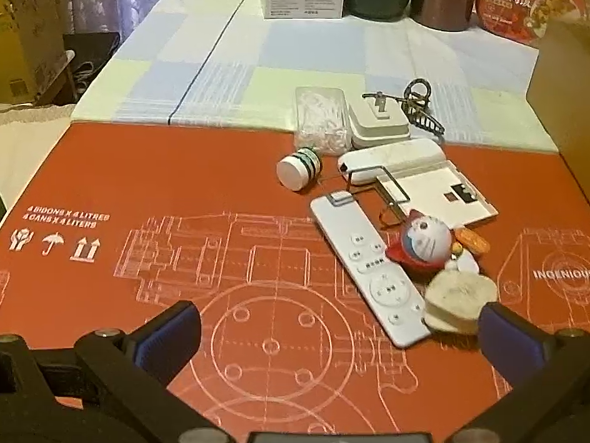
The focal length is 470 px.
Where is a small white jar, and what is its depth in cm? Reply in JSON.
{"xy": [298, 169], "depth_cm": 41.5}
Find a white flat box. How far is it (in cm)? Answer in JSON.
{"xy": [449, 196], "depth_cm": 44.5}
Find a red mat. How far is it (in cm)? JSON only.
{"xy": [240, 270], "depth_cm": 35.8}
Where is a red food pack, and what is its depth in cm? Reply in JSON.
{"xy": [530, 4], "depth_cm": 72.3}
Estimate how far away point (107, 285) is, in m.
0.330
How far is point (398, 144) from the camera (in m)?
0.478
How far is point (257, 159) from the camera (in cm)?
46.1
